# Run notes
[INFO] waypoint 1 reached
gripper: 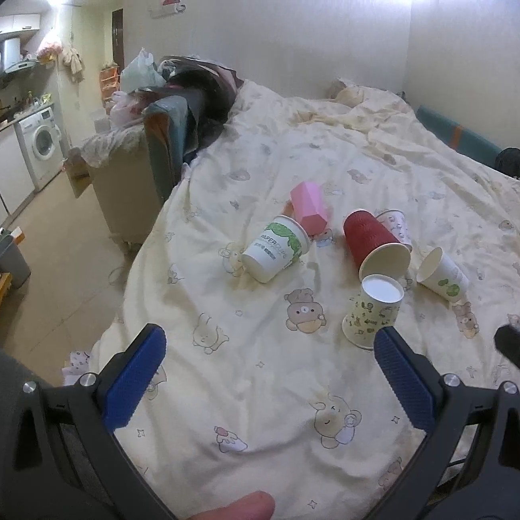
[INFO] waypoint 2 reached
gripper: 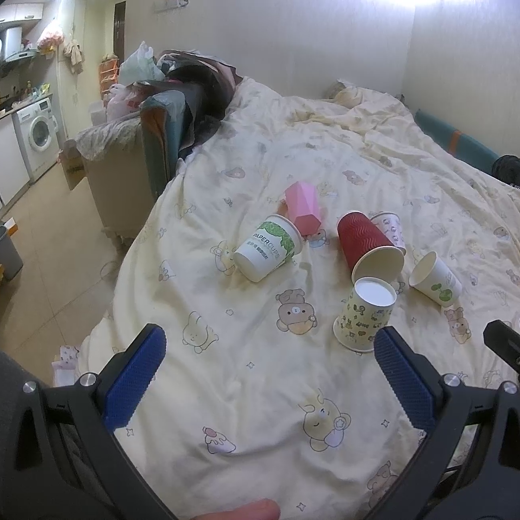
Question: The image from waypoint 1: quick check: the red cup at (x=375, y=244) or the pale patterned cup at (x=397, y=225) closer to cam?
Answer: The red cup

